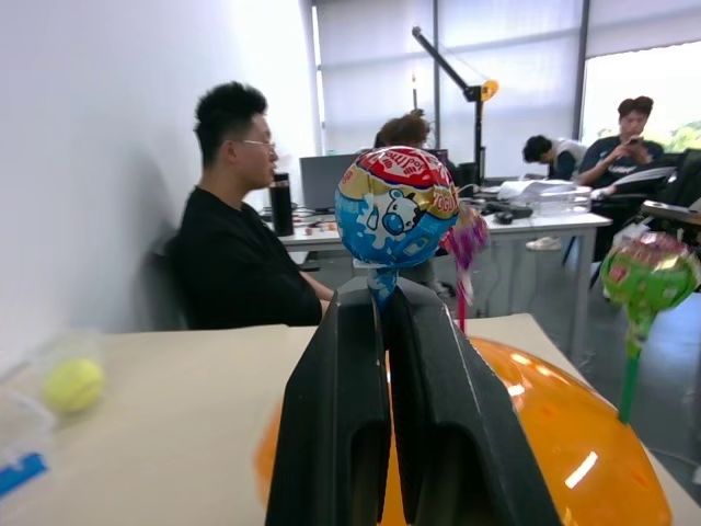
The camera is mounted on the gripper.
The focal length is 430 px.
how much deeper in the frame is the spot at pixel 246,126 than the spot at pixel 411,319
Say it as you would aloud.

eighty-seven centimetres

Let me know the depth of the spot at pixel 326,330. Say it as you would aloud.

eight centimetres

Quick one: the spot at pixel 485,390 or the spot at pixel 363,241, which is farther out from the camera?

the spot at pixel 363,241

From where the camera stands, is the spot at pixel 437,206 or the spot at pixel 25,457 closer?

the spot at pixel 437,206

